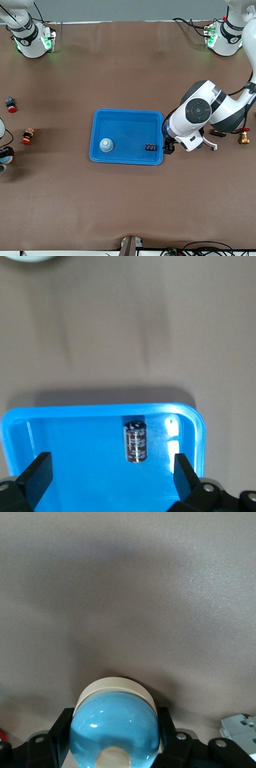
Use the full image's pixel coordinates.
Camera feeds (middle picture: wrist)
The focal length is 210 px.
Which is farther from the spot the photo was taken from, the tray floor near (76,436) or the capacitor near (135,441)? tray floor
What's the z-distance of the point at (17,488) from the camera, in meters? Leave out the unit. 0.103
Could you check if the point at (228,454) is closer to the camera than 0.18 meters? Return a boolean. false
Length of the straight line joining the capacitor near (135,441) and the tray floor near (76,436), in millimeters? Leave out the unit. 92
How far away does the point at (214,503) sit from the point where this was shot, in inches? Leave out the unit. 3.7
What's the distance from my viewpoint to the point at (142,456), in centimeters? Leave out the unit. 26.1
